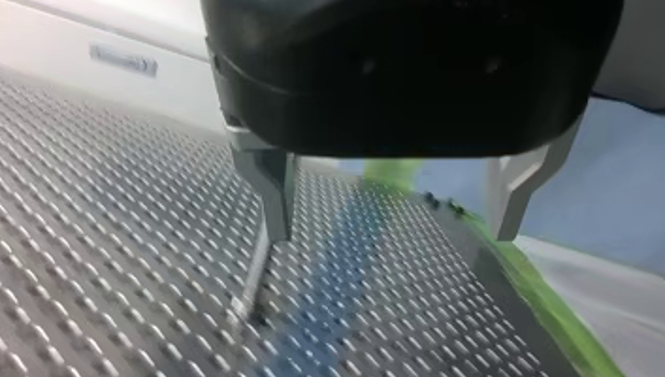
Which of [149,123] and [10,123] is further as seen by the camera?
[149,123]

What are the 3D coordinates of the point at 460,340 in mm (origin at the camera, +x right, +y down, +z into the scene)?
(75, 89, 330)

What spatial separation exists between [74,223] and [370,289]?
177 mm

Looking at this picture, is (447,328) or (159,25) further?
(159,25)

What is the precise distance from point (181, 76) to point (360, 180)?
567mm

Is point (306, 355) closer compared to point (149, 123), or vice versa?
point (306, 355)

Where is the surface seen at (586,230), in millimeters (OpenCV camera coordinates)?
(385, 64, 860)

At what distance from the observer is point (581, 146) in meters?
1.025

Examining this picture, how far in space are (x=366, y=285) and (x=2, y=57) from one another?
0.976m

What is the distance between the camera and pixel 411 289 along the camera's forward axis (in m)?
0.382

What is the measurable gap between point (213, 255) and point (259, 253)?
66mm

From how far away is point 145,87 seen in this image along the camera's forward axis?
108.8 cm

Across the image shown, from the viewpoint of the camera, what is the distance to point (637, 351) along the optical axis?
425 mm

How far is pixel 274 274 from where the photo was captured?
341mm

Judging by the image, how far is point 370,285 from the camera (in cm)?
36.7

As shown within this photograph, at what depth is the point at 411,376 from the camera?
0.906 feet

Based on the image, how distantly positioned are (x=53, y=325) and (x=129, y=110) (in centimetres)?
42.9

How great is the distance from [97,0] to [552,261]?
112.3 cm

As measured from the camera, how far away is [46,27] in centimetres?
105.2

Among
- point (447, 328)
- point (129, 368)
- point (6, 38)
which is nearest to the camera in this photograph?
point (129, 368)

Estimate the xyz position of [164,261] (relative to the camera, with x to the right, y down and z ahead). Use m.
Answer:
(-0.091, 0.040, 0.313)

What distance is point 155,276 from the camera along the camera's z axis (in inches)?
11.58

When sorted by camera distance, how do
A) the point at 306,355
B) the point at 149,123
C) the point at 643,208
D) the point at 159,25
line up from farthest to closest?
the point at 159,25, the point at 643,208, the point at 149,123, the point at 306,355
